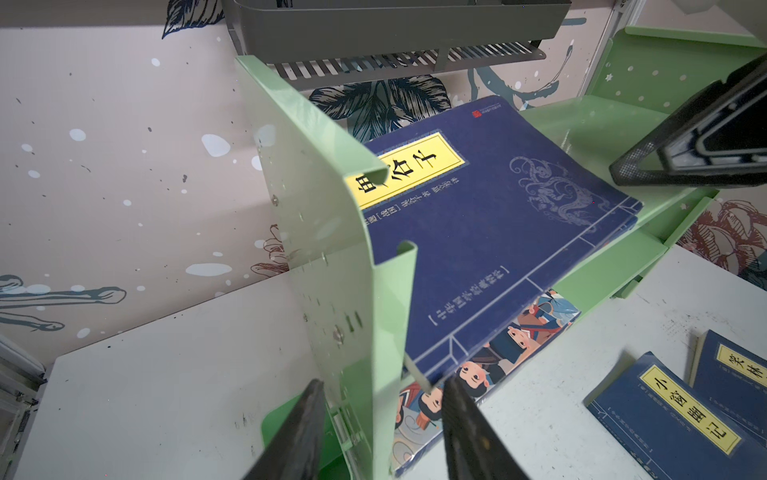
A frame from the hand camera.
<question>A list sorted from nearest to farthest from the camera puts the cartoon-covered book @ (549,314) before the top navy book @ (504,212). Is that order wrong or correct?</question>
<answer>Wrong</answer>
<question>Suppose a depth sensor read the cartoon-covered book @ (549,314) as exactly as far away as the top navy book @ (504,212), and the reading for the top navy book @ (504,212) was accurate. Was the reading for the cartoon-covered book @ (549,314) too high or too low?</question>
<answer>Too low</answer>
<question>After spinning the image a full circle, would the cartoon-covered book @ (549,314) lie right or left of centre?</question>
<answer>Right</answer>
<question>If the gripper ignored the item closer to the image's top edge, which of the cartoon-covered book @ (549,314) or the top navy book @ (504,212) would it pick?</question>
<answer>The cartoon-covered book</answer>
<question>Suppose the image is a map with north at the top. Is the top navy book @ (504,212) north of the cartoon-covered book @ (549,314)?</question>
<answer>Yes</answer>
